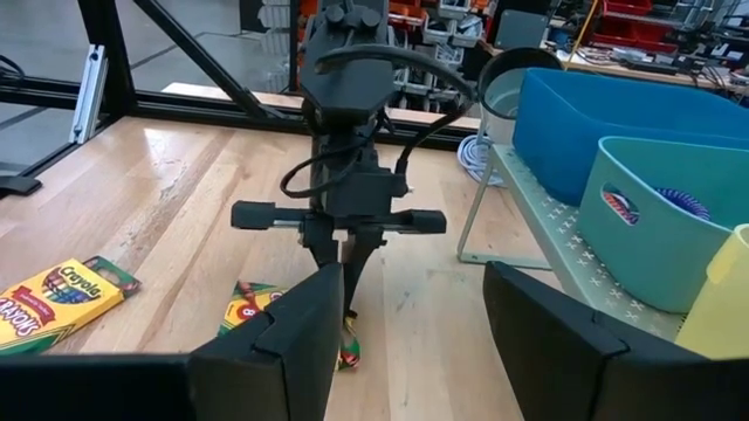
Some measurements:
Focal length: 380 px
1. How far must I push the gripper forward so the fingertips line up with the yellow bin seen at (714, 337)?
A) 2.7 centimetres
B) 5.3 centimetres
A
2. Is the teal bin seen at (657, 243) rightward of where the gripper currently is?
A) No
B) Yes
B
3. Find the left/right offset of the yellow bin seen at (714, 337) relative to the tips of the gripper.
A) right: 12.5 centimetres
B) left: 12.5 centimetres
A
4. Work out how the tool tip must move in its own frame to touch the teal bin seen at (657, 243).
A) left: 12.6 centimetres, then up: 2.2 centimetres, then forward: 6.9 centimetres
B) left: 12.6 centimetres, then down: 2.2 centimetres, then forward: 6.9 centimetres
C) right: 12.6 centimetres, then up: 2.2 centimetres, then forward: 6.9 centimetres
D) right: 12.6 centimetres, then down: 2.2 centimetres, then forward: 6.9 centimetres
D
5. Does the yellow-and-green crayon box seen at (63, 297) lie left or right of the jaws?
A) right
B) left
B
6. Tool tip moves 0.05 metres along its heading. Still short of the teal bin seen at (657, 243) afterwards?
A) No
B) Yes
B
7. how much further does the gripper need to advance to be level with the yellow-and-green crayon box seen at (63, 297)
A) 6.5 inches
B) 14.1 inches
A
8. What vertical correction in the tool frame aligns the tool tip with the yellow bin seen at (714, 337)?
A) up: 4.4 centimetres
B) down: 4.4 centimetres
B
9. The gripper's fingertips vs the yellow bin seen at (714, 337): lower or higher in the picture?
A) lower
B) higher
B
